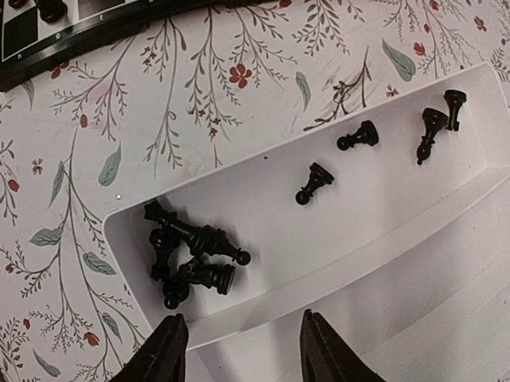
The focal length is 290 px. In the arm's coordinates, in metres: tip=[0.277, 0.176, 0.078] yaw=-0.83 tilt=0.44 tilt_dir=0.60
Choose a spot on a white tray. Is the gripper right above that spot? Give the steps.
White tray: pixel (408, 232)
Spot straight below the gripper: (234, 273)
Offset right in the image ≈ 0.111 m
Offset up in the image ≈ 0.015 m
Image right, in the arm's axes = (cos(yaw), sin(yaw)) = (cos(-0.83), sin(-0.83)) = (0.675, -0.738)
Image up, in the arm's axes = (-sin(yaw), cos(yaw)) = (0.738, 0.675)
Move = offset right × image right + offset up × image up = 0.111 × (0.675, -0.738) + 0.015 × (0.738, 0.675) = (0.086, -0.072) m
Target = tip + move = (0.277, 0.176) + (0.086, -0.072) = (0.363, 0.104) m
Distance to move = √(0.086² + (-0.072)²) = 0.112 m
Lined up (within 0.02 m)? 0.112 ≥ 0.02, so no
